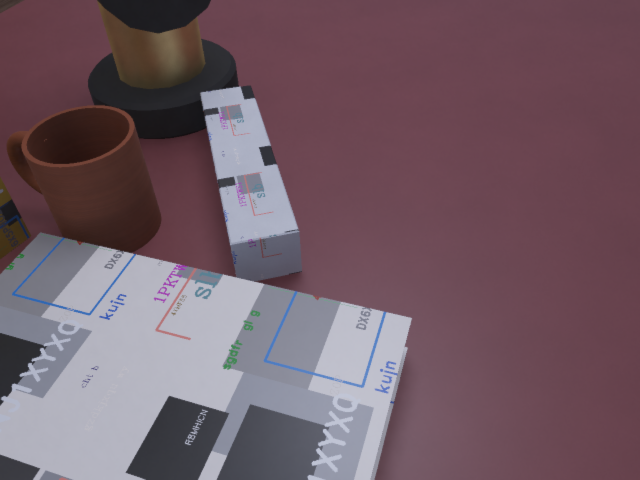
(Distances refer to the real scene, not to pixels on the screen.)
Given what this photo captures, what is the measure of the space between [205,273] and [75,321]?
0.248ft

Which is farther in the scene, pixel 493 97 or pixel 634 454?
pixel 493 97

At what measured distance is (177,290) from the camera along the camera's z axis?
33.1 cm

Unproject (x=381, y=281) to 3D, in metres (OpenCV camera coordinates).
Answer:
(0.040, 0.027, 0.370)

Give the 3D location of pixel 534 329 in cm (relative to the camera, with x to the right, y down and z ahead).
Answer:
(12.7, 5.3, 34.0)

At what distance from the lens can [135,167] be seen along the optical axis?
1.202ft

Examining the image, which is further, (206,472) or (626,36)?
(626,36)

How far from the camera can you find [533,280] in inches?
14.46

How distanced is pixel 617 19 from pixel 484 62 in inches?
7.50

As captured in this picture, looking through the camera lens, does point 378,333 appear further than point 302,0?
No

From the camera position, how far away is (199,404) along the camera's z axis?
0.28 metres

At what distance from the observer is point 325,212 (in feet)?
1.38

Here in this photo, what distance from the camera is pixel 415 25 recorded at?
25.21 inches

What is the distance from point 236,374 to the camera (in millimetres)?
290

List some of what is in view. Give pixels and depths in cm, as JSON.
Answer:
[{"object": "mug", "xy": [95, 187], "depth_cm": 35.0}]

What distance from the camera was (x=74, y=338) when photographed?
0.31 metres

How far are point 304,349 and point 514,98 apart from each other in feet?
1.14

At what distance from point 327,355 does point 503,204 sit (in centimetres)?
20.0
